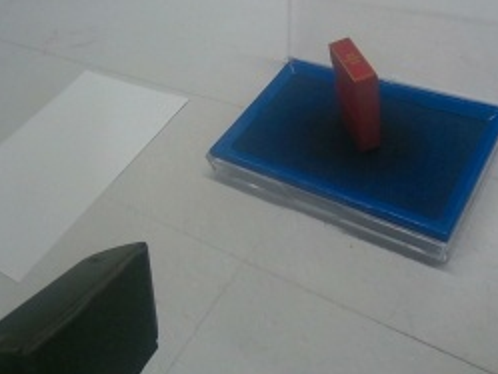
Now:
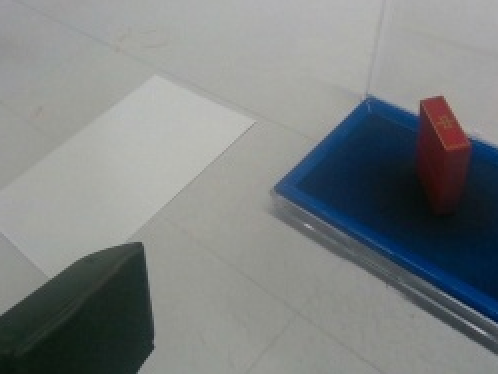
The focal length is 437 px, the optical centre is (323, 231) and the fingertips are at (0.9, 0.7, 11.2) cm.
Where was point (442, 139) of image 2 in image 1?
[350, 73]
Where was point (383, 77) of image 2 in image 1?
[301, 40]
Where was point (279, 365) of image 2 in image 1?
[231, 309]
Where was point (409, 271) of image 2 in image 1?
[342, 204]
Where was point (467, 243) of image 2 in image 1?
[392, 171]
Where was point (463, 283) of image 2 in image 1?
[392, 206]
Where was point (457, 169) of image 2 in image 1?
[369, 101]
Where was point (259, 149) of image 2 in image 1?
[193, 123]
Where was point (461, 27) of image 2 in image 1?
out of view
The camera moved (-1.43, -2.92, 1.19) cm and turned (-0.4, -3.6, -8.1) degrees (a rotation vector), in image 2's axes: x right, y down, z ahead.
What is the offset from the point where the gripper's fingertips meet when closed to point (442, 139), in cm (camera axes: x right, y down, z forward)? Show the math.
In image 1: (350, 73)
Lens distortion: small
Without the rotation = (350, 73) rotated by (0.4, 3.6, 8.1) degrees = (400, 76)
Parallax in y = 76 - 139 = -63 px
Pixels from centre = 76 - 231 = -155 px
Depth = (focal length * move down - pixels from centre * move ahead) / parallax = (437 * (-2.92) - (-155) * 1.19) / (-63) = (-1276.04 - (-184.45)) / (-63) = -1091.59 / (-63) = 17.3 cm
Right of the camera = (x - centre x) * depth / focal length = (442 - 323) * 17.3 / 437 = 4.7 cm
Down from the camera = (y - centre y) * depth / focal length = (139 - 231) * 17.3 / 437 = -3.6 cm
Offset = (right, down, depth) - fingertips = (4.7, -3.6, 17.3) - (0.9, 0.7, 11.2) = (3.8, -4.3, 6.1) cm
Would closing now pinch that exact spot? no
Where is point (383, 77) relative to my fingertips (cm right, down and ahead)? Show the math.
In image 1: (301, 40)
Lens distortion: small
Without the rotation = (301, 40) rotated by (0.4, 3.6, 8.1) degrees = (356, 37)
Parallax in y = 37 - 77 = -40 px
Pixels from centre = 37 - 231 = -194 px
Depth = (focal length * move down - pixels from centre * move ahead) / parallax = (437 * (-2.92) - (-194) * 1.19) / (-40) = (-1276.04 - (-230.86)) / (-40) = -1045.18 / (-40) = 26.1 cm
Right of the camera = (x - centre x) * depth / focal length = (383 - 323) * 26.1 / 437 = 3.6 cm
Down from the camera = (y - centre y) * depth / focal length = (77 - 231) * 26.1 / 437 = -9.2 cm
Offset = (right, down, depth) - fingertips = (3.6, -9.2, 26.1) - (0.9, 0.7, 11.2) = (2.7, -9.9, 14.9) cm
Would closing now pinch that exact spot? no
